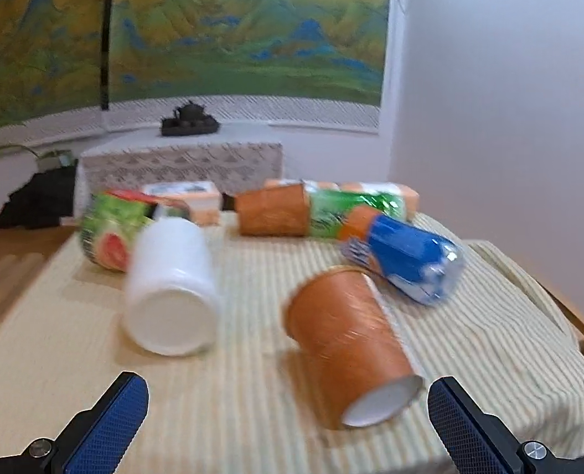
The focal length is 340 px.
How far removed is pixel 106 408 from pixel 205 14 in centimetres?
187.7

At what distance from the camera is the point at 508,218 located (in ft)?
3.27

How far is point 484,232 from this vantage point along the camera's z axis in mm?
1129

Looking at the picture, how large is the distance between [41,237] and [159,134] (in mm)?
666

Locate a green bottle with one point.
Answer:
(342,210)

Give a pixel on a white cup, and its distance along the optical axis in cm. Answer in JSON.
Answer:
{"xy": [170, 284], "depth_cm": 20.2}

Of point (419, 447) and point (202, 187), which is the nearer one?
point (419, 447)

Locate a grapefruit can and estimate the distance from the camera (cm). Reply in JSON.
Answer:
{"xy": [112, 234], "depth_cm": 28.8}

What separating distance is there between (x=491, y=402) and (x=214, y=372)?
20.7 centimetres

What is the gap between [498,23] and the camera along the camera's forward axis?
0.90 m

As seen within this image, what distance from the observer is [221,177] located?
1.11 meters

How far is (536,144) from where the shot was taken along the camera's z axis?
842 mm

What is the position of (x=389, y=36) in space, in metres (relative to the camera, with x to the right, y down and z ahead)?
(0.540, -1.141, 1.623)

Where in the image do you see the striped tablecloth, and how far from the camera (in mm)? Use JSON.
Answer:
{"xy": [232, 428], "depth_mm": 179}

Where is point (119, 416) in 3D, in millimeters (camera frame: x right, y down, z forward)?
(-52, 52, 81)

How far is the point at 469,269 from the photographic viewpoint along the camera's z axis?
388 millimetres

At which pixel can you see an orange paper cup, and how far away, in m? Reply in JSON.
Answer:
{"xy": [350, 337], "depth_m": 0.184}

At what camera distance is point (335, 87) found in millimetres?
1718

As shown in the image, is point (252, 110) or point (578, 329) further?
point (252, 110)

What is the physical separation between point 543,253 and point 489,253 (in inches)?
22.57

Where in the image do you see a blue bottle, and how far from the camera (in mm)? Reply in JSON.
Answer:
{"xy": [403, 251], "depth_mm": 308}

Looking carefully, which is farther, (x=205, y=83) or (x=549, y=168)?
(x=205, y=83)

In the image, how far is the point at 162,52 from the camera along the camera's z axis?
1500mm
